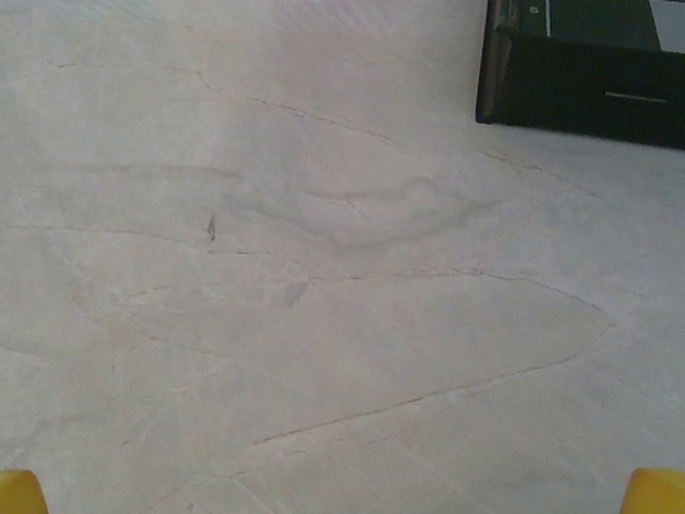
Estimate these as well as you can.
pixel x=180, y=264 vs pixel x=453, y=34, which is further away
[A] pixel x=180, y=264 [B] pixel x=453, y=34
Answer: B
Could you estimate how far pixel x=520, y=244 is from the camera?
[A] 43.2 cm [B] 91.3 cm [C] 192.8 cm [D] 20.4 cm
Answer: D
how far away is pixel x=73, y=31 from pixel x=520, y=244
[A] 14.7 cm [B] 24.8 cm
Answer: B
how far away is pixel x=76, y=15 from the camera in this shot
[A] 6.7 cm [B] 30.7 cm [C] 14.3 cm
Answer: B
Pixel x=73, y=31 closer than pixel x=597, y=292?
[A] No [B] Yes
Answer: A
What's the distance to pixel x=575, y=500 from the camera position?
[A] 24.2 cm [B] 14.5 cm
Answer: B
